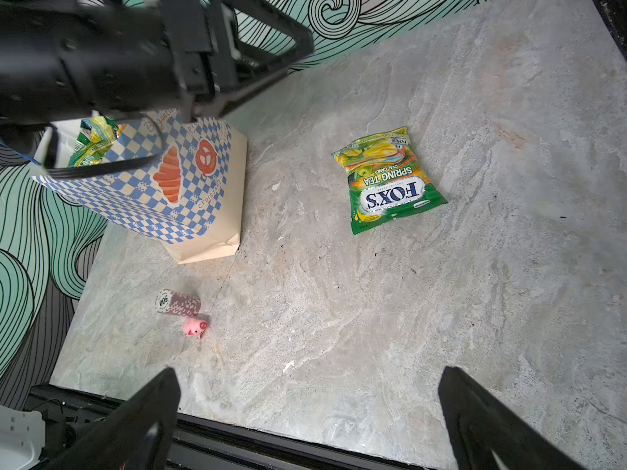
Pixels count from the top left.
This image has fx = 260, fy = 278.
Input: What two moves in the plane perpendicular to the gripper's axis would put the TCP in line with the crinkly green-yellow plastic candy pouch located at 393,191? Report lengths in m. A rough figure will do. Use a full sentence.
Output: The in-plane displacement from the gripper axis to the crinkly green-yellow plastic candy pouch located at 393,191 amounts to 0.13 metres right and 0.04 metres down.
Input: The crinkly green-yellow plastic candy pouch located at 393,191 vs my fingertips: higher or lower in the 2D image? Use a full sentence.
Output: The crinkly green-yellow plastic candy pouch located at 393,191 is higher in the 2D image.
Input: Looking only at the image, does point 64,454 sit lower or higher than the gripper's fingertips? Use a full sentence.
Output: Point 64,454 is lower in the image.
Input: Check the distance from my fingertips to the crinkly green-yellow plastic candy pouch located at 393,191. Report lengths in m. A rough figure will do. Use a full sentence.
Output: Measured at the fingertips, my distance to the crinkly green-yellow plastic candy pouch located at 393,191 is 0.35 metres.
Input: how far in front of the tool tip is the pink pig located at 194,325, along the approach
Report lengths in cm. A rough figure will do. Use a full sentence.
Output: Depth-wise, along the approach, the pink pig located at 194,325 lies in front of the fingers by 29 centimetres.
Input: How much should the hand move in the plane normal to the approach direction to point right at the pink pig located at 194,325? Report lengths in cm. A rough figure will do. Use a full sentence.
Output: To line the gripper up with the pink pig located at 194,325 in its own frame, it should move 20 centimetres left and 27 centimetres down.
